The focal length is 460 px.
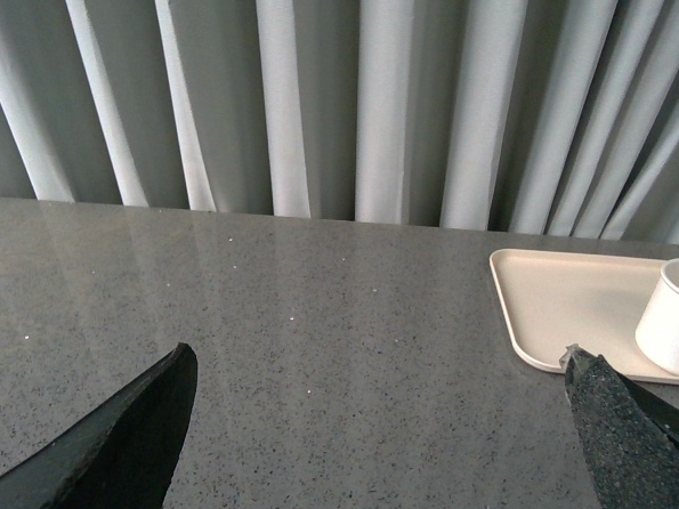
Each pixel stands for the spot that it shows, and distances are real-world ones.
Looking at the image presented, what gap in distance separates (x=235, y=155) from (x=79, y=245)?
255 millimetres

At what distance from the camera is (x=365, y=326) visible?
48.2cm

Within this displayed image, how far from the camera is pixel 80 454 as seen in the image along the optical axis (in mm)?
65

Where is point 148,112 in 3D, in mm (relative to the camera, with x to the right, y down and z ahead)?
(-279, -208, 667)

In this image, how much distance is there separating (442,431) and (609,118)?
0.45 m

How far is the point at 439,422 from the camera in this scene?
14.76 inches

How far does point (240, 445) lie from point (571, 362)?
0.31 metres

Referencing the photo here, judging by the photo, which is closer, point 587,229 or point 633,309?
point 633,309

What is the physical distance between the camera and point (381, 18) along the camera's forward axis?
21.25 inches

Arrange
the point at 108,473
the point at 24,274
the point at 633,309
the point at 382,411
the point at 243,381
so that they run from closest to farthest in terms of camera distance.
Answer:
the point at 108,473
the point at 382,411
the point at 243,381
the point at 633,309
the point at 24,274

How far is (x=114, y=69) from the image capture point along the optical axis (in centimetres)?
60.9

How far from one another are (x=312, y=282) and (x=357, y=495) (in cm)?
27.8

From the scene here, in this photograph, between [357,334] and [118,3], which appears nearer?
[357,334]

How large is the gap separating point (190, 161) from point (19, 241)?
0.27 m

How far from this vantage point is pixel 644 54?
1.759ft

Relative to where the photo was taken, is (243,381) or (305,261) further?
(305,261)

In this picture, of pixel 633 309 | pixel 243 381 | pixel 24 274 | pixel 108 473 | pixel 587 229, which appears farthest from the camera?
pixel 587 229

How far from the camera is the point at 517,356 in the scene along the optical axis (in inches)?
17.55

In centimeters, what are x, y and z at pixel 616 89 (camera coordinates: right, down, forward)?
(33.1, -19.7, 54.7)

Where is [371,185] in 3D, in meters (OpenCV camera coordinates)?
(0.047, -0.101, 0.671)

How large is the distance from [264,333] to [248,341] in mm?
19

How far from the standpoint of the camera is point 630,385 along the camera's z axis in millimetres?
84

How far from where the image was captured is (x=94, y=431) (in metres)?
0.07
